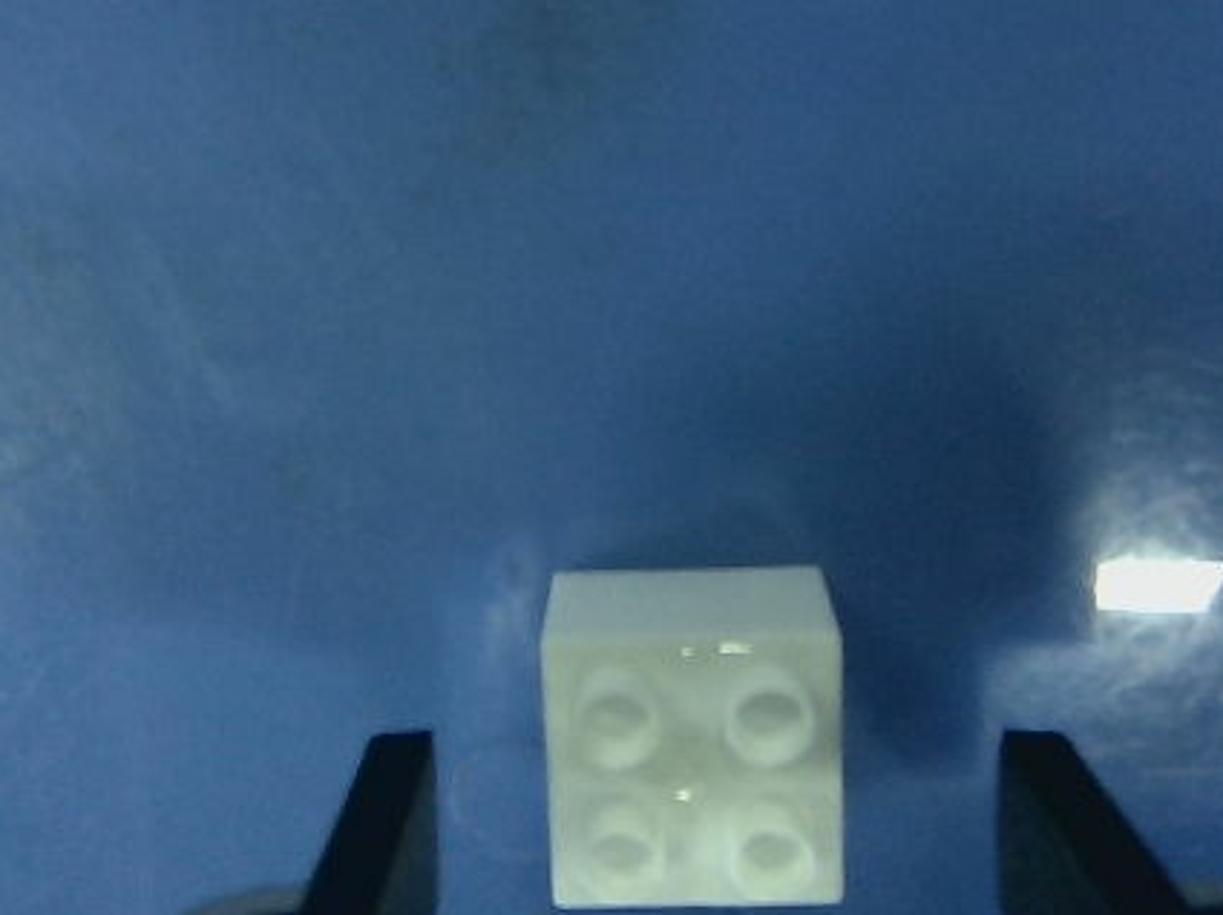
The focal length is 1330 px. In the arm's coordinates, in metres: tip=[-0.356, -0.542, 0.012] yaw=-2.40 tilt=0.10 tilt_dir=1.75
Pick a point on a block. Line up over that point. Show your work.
Block: pixel (689, 680)
Going straight down, the gripper lands at: (726, 781)
Error right in the image ≈ -0.004 m
Error up in the image ≈ 0.018 m
Image right, in the arm's axes = (cos(yaw), sin(yaw)) = (cos(-2.40), sin(-2.40)) = (-0.737, -0.675)
Image up, in the arm's axes = (-sin(yaw), cos(yaw)) = (0.675, -0.737)
Move = error right · image right + error up · image up = -0.004 · (-0.737, -0.675) + 0.018 · (0.675, -0.737) = (0.015, -0.011) m
Goal = tip + move = (-0.356, -0.542) + (0.015, -0.011) = (-0.341, -0.553) m
Distance to move = √(0.015² + (-0.011)²) = 0.019 m
Lined up before moving (within 0.02 m)? 0.019 < 0.02, so yes
